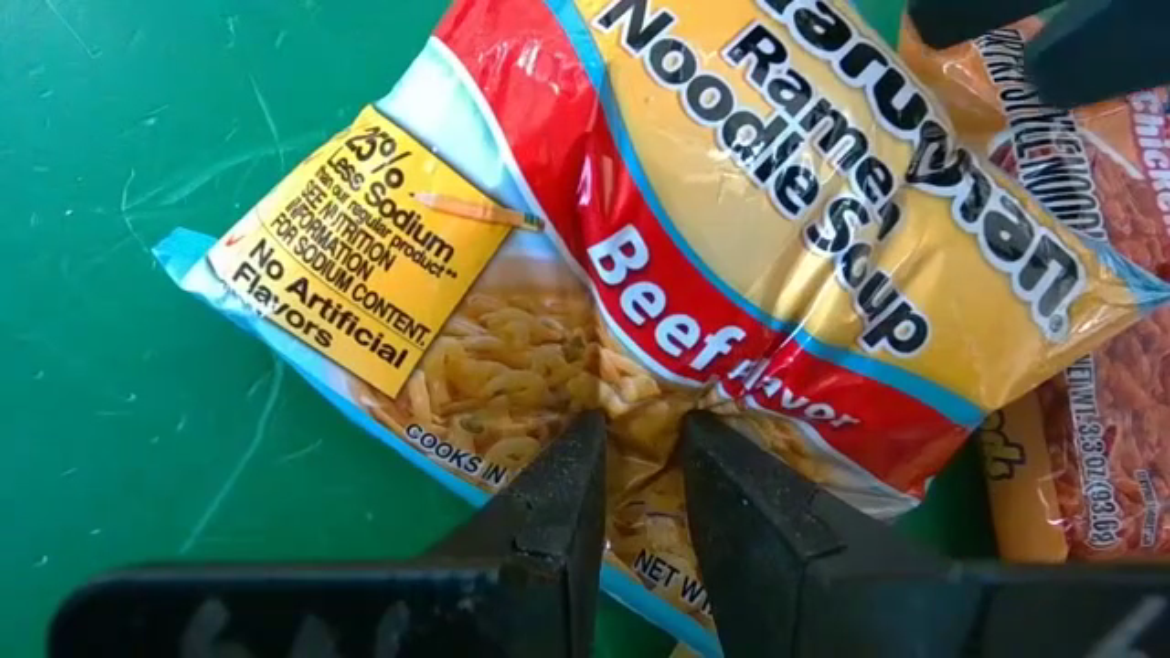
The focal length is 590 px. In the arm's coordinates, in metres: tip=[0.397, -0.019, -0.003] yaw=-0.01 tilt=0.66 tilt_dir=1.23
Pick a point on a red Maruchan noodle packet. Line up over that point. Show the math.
Red Maruchan noodle packet: at (1079, 441)
Going straight down, the gripper lands at: (644, 437)
Offset right in the image ≈ 0.093 m
Offset up in the image ≈ 0.001 m
Image right, in the arm's axes = (cos(yaw), sin(yaw)) = (cos(-0.01), sin(-0.01)) = (1.000, -0.010)
Image up, in the arm's axes = (-sin(yaw), cos(yaw)) = (0.010, 1.000)
Move = offset right × image right + offset up × image up = 0.093 × (1.000, -0.010) + 0.001 × (0.010, 1.000) = (0.093, 0.000) m
New position = tip + move = (0.397, -0.019) + (0.093, 0.000) = (0.490, -0.019) m
Distance to move = √(0.093² + 0.000²) = 0.093 m
Already lined up (within 0.02 m)? 0.093 ≥ 0.02, so no
